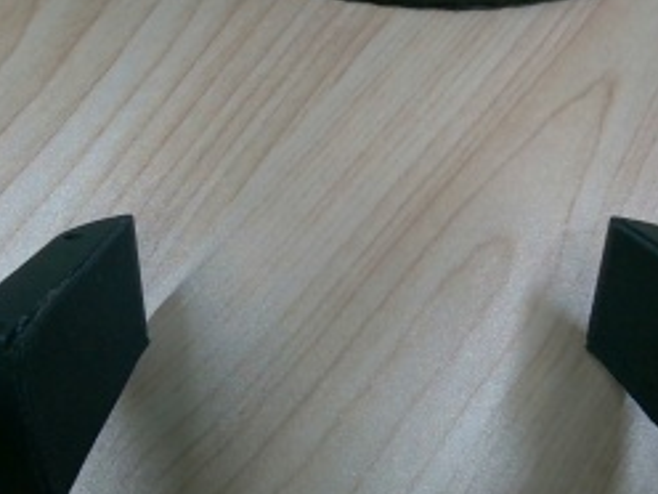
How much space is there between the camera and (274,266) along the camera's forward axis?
11.0 centimetres

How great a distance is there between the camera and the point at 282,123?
12.4 cm

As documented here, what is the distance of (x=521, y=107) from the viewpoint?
0.127 meters

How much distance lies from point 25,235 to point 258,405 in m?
0.057

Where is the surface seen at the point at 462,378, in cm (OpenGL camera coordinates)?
(2.3, -2.3, -10.1)

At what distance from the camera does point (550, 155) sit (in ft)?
0.399

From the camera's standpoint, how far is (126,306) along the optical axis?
89mm

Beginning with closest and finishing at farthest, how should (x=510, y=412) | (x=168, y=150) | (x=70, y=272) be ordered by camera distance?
(x=70, y=272) → (x=510, y=412) → (x=168, y=150)

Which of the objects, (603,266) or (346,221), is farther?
(346,221)

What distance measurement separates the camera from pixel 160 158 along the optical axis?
0.120 m

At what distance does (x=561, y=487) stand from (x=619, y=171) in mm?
65

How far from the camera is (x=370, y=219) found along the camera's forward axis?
0.375 feet

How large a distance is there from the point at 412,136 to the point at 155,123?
5.5 cm

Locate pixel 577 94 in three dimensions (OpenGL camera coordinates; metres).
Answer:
(0.055, 0.034, -0.129)

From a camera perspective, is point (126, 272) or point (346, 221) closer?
point (126, 272)

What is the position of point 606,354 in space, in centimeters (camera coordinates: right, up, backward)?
(4.7, -1.8, -9.8)

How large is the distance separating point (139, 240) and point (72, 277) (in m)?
0.039

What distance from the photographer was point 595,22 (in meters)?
0.138

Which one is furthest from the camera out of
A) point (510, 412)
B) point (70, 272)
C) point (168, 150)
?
point (168, 150)

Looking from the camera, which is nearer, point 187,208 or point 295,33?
point 187,208

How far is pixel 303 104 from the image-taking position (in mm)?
126
